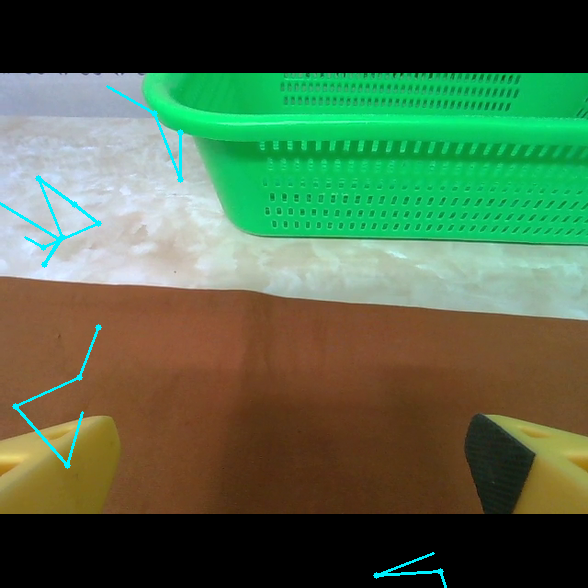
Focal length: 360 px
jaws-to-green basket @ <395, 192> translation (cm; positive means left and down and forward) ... -6.1, -3.5, 15.4
